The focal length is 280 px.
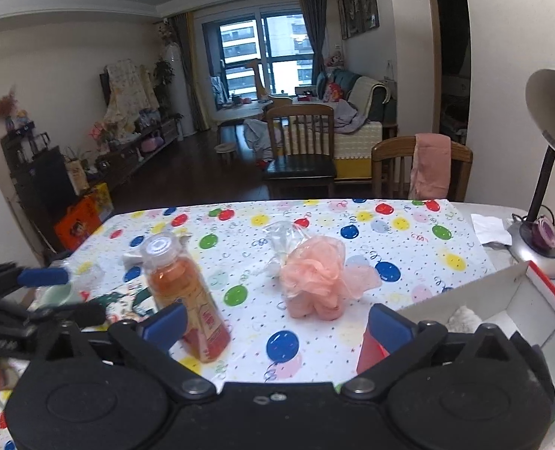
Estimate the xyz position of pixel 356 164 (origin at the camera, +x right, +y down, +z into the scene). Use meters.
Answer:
(0.551, -0.426, 1.875)

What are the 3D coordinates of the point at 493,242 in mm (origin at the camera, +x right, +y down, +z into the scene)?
(441, 30, 446)

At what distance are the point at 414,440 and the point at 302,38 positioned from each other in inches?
198.07

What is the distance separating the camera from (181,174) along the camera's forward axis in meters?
3.02

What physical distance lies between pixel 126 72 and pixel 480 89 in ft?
12.96

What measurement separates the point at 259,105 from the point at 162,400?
3912mm

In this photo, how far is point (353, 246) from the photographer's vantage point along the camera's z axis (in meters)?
0.51

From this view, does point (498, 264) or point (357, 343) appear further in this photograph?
point (498, 264)

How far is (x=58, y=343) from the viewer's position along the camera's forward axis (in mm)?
67

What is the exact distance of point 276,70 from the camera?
4.28 metres

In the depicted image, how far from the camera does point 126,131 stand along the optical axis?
10.273 ft

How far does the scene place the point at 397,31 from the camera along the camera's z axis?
1440 mm

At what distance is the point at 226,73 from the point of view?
437.1 cm

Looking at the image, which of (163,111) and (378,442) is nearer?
(378,442)

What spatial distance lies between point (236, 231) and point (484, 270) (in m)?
0.51

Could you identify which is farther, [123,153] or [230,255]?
[123,153]

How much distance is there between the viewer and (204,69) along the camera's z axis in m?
4.21
